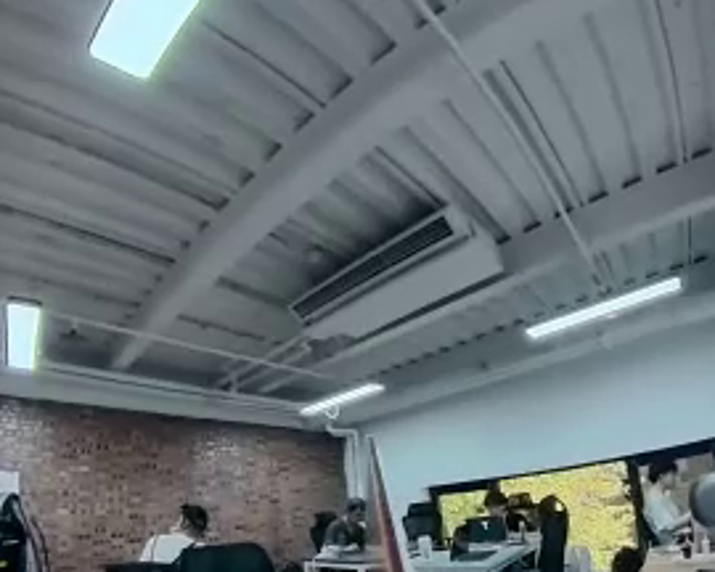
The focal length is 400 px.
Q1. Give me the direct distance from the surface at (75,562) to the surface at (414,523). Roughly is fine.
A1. 367 cm.

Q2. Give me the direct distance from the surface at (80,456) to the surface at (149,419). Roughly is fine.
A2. 82 cm.

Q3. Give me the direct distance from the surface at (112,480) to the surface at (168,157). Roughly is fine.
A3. 315 cm.

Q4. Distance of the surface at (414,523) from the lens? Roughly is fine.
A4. 413 cm.

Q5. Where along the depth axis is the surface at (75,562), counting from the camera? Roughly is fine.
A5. 261 cm.

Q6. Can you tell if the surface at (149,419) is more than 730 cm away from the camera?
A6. No.

